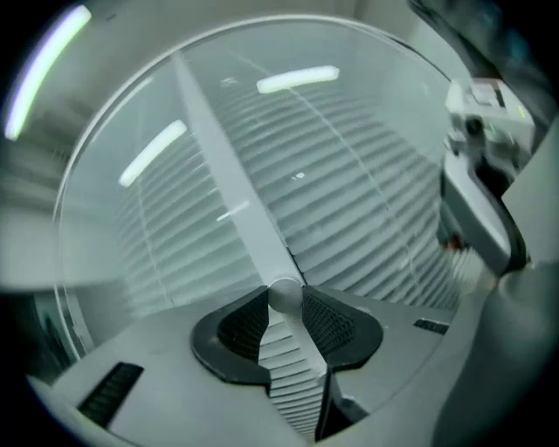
What distance separates pixel (264,129) from the camera in millimetres? Format: JSON
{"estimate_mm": 173}
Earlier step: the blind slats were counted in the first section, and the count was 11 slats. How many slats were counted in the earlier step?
11 slats
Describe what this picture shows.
A wide-angle view shows black gripper jaws around a small round object, with slatted blinds, bright strip lights and part of a robot arm beyond a clear, round-edged surface.
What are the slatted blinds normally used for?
They are used to block or control the light coming through a window.
For this photo, is the point at pixel (283,293) or pixel (226,233) closer to the camera? Format: JSON
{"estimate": "point at pixel (283,293)"}
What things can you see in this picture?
Black gripper jaws, a small round object, slatted blinds, bright lights, a robot arm
How long would a straight line from pixel (207,128) to the point at pixel (283,293) be in millimetres? Format: JSON
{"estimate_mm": 225}
